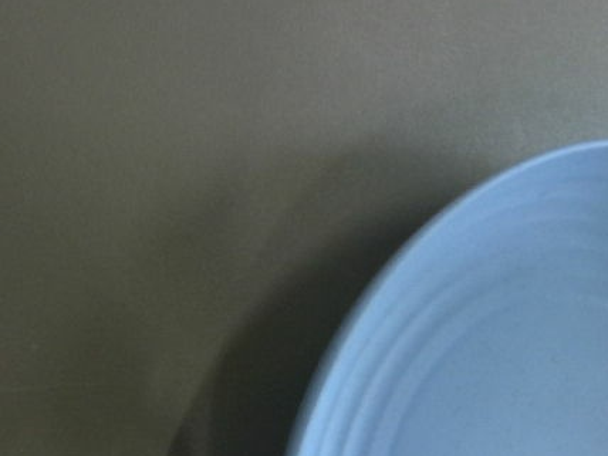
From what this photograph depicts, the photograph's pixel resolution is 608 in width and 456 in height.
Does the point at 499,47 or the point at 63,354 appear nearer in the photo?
the point at 63,354

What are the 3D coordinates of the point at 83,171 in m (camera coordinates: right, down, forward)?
(-0.065, -0.017, 0.190)

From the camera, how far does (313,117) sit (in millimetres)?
219

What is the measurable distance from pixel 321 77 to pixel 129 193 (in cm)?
7.4

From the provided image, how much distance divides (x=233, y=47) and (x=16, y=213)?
0.08 m

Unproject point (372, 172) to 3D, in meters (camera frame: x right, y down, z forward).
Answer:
(0.023, -0.019, 0.227)

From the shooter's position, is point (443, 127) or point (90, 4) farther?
point (443, 127)

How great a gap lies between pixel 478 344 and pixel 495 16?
119 mm

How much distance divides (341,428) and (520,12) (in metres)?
0.17

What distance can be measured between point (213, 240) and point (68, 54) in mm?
69

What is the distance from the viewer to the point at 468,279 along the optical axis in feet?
0.70

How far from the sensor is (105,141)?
0.634ft

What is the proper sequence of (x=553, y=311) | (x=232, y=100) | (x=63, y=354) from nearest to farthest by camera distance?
(x=63, y=354) → (x=232, y=100) → (x=553, y=311)

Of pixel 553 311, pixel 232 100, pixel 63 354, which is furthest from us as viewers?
pixel 553 311

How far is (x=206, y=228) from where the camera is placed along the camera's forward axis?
203 mm

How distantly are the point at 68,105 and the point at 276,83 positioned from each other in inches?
2.56

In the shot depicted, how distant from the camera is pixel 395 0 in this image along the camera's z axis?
234 millimetres

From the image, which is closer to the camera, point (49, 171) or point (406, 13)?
point (49, 171)

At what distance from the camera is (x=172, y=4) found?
203mm

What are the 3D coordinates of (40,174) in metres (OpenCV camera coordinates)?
(-0.076, -0.016, 0.186)

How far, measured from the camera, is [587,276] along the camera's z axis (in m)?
0.23

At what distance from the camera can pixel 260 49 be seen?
0.21 m

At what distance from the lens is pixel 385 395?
0.20 m
